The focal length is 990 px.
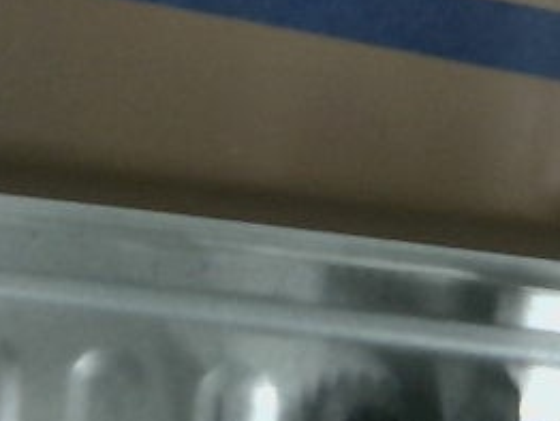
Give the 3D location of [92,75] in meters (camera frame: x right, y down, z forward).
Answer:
(-0.028, -0.020, 0.149)

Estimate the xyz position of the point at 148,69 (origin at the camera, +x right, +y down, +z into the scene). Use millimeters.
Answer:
(-20, -21, 149)

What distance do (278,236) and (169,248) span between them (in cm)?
1.7

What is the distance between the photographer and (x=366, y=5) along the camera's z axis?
0.146 meters

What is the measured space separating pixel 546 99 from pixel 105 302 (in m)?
0.075

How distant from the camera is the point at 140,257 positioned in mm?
155

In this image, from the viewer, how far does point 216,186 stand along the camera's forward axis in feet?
0.506

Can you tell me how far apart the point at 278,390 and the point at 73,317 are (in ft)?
0.112

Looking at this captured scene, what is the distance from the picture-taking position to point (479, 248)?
157 mm

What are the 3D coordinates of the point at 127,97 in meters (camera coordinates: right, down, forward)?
(-0.023, -0.017, 0.150)

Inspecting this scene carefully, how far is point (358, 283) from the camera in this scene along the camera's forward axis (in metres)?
0.155

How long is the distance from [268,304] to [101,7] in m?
0.052

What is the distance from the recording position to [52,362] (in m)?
0.160

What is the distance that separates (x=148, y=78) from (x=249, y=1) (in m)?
0.019

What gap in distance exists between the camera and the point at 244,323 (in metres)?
0.158

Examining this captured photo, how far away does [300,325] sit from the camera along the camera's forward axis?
0.517 ft

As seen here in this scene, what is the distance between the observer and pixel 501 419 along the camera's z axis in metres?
0.162

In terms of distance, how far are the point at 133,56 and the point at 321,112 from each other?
1.16 inches
